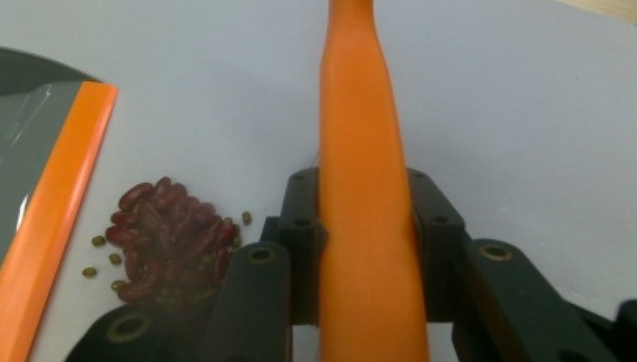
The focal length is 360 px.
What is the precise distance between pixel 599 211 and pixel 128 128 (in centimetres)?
23.5

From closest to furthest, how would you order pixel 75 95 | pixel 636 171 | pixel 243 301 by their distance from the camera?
pixel 243 301 < pixel 636 171 < pixel 75 95

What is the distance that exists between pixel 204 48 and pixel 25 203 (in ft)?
0.41

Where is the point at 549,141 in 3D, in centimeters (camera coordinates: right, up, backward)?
(12.3, 2.1, -18.8)

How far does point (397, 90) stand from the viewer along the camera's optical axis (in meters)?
0.21

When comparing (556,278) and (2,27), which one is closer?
(556,278)

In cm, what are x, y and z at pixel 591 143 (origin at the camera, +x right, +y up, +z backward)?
(14.5, 2.0, -18.8)

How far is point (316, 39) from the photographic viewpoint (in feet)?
0.76

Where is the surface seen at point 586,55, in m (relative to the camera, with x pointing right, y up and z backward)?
(0.174, 0.081, -0.228)

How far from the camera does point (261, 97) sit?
7.92 inches

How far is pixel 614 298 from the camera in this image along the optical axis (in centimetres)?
14.4

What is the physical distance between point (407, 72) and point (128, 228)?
0.559ft

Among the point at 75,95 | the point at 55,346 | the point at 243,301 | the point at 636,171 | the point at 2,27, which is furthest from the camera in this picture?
the point at 2,27

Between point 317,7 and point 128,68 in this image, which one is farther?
point 317,7

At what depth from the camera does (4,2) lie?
0.24 m

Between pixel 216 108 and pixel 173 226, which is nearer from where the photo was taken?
pixel 173 226

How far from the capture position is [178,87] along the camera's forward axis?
0.20 m

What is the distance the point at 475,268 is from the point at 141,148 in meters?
0.17

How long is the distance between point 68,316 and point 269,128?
0.382 ft

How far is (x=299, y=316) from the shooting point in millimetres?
79

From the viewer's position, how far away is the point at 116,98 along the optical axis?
199 millimetres

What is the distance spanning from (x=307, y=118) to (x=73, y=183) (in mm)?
115

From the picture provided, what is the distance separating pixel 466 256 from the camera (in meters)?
0.07
